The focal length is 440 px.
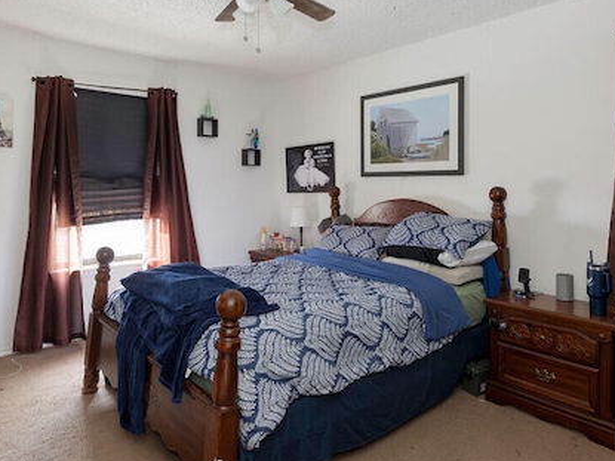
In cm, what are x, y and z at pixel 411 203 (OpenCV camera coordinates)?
(84, -23, 378)

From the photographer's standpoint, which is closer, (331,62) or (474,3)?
(474,3)

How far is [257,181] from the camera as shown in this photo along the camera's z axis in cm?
483

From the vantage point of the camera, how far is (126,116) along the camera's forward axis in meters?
3.75

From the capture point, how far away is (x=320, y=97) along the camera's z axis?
4.49 m

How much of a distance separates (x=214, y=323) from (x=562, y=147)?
2.51 metres

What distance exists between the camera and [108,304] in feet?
8.58

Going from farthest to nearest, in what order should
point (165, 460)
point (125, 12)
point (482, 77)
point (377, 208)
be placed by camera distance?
point (377, 208) > point (482, 77) > point (125, 12) > point (165, 460)

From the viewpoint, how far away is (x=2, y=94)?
3.08 metres

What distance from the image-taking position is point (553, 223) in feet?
10.2

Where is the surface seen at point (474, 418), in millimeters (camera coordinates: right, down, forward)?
(931, 1059, 2712)

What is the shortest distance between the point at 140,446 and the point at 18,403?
0.98 meters

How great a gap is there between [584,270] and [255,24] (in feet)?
9.02

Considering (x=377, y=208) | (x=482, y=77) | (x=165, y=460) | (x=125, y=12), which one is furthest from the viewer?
(x=377, y=208)

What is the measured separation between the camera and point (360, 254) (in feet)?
11.5

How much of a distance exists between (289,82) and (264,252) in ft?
6.35

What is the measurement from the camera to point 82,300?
3.56 metres

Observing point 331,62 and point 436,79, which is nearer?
point 436,79

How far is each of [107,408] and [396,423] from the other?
1667 mm

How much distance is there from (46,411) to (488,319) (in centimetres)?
279

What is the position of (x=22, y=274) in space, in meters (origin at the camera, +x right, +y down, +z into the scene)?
(-2.26, 0.35, 3.26)

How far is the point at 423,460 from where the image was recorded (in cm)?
230

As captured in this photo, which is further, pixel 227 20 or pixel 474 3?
pixel 474 3
